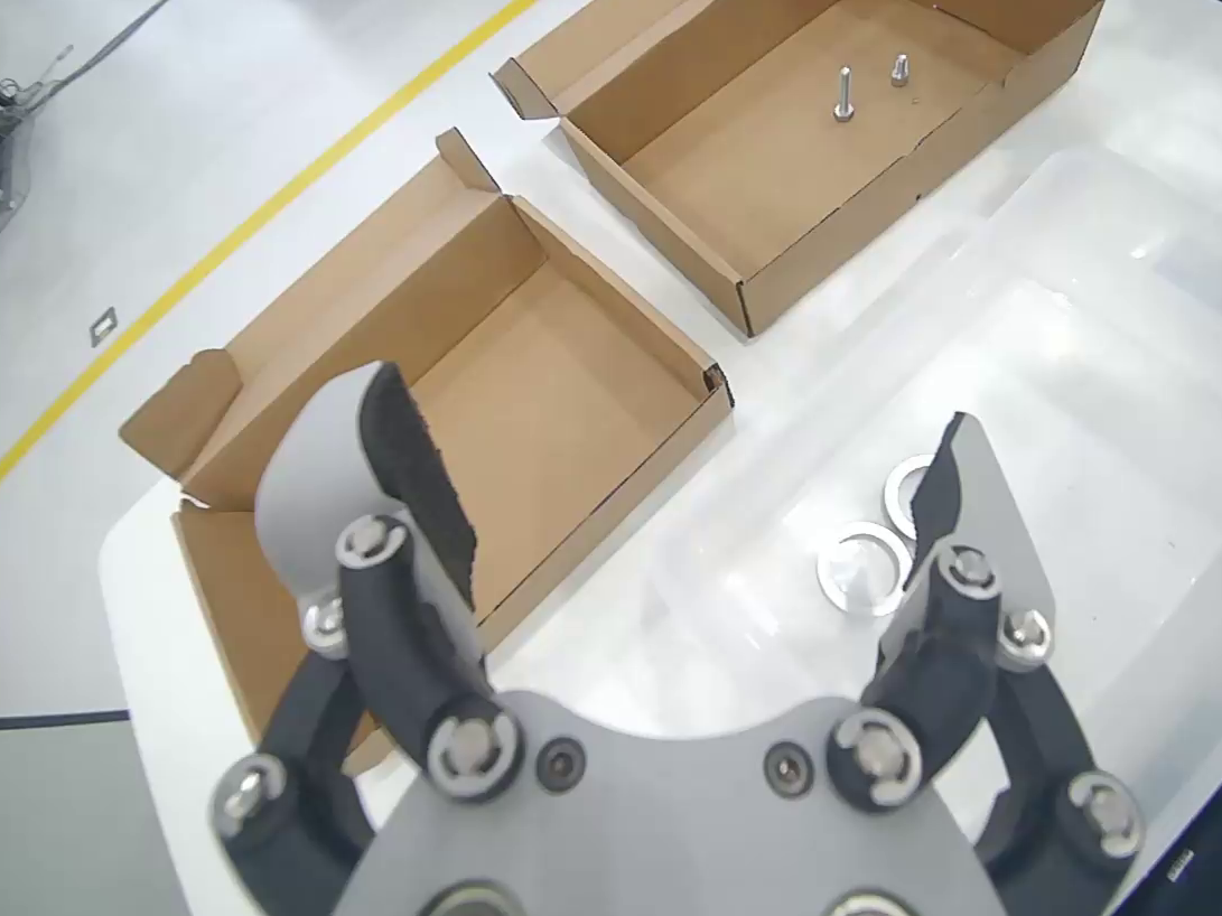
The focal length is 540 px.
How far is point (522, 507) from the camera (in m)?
0.355
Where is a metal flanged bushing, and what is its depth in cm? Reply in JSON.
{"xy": [863, 531], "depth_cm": 29.1}
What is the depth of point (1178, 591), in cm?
25.4
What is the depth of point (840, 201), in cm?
38.6
